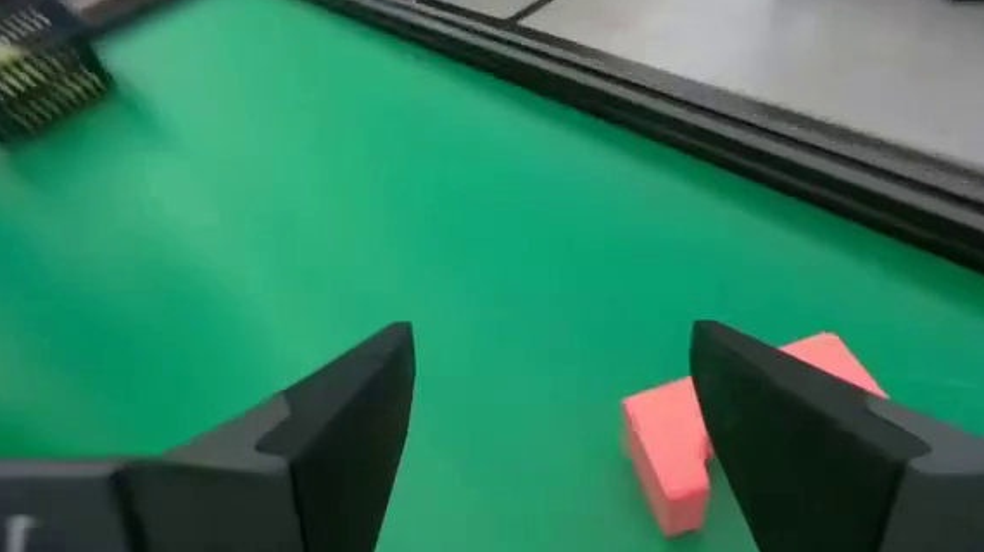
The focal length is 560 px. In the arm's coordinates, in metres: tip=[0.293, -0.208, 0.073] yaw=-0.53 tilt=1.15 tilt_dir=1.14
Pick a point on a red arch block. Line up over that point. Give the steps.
Red arch block: at (670, 430)
Spot straight below the gripper: (587, 488)
Gap right in the image ~ 0.025 m
Gap up in the image ~ 0.005 m
Image right, in the arm's axes = (cos(yaw), sin(yaw)) = (cos(-0.53), sin(-0.53)) = (0.863, -0.506)
Image up, in the arm's axes = (-sin(yaw), cos(yaw)) = (0.506, 0.863)
Move = gap right * image right + gap up * image up = 0.025 * (0.863, -0.506) + 0.005 * (0.506, 0.863) = (0.024, -0.008) m
Goal = tip + move = (0.293, -0.208) + (0.024, -0.008) = (0.317, -0.216) m
Distance to move = sqrt(0.024**2 + (-0.008)**2) = 0.025 m
Lined up before the move (within 0.02 m)? 0.025 >= 0.02, so no
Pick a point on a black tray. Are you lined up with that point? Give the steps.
Black tray: at (19, 62)
Spot straight below the gripper: (587, 488)
Gap right in the image ~ -0.339 m
Gap up in the image ~ 0.284 m
Image right, in the arm's axes = (cos(yaw), sin(yaw)) = (cos(-0.53), sin(-0.53)) = (0.863, -0.506)
Image up, in the arm's axes = (-sin(yaw), cos(yaw)) = (0.506, 0.863)
Move = gap right * image right + gap up * image up = -0.339 * (0.863, -0.506) + 0.284 * (0.506, 0.863) = (-0.149, 0.417) m
Goal = tip + move = (0.293, -0.208) + (-0.149, 0.417) = (0.144, 0.209) m
Distance to move = sqrt((-0.149)**2 + 0.417**2) = 0.443 m
Lined up (within 0.02 m)? 0.443 >= 0.02, so no
